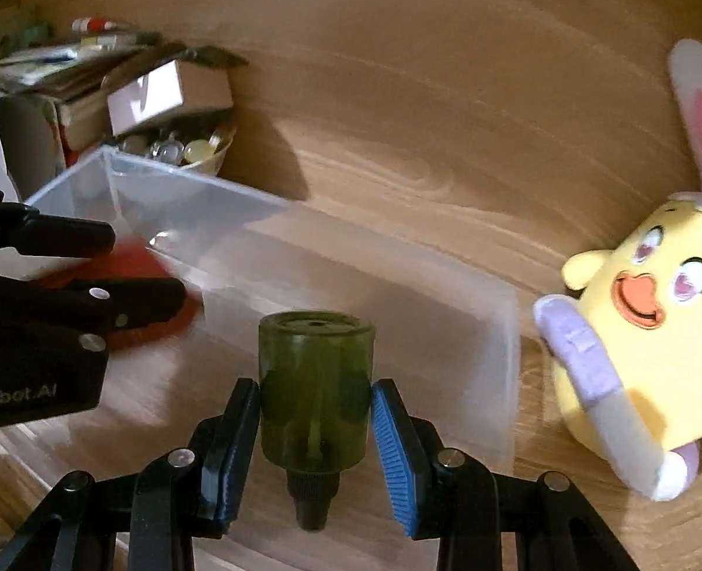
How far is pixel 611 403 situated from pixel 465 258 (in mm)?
183

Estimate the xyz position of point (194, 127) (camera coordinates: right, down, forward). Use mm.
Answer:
(-116, -122, 237)

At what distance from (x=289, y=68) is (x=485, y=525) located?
0.283 m

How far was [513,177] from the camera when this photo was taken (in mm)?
240

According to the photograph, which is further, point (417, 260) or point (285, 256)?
point (285, 256)

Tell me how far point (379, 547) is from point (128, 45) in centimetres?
36.4

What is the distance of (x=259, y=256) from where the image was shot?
0.201 m

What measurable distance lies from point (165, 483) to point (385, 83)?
25.5 cm

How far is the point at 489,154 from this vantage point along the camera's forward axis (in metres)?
0.235

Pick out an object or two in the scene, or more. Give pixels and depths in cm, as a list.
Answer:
- bin [202,189]: 17.8 cm
- translucent green bottle [316,376]: 10.2 cm
- red box [132,265]: 13.9 cm

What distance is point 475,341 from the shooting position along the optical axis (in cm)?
19.1

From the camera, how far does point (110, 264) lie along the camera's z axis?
0.442ft

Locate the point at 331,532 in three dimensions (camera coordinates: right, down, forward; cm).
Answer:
(-0.6, 10.8, 13.2)

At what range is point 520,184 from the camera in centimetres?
24.1

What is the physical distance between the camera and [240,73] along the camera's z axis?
0.801 ft

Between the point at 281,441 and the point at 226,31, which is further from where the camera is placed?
the point at 226,31

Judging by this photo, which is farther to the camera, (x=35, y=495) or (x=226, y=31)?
(x=226, y=31)

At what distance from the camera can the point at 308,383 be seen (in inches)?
4.01
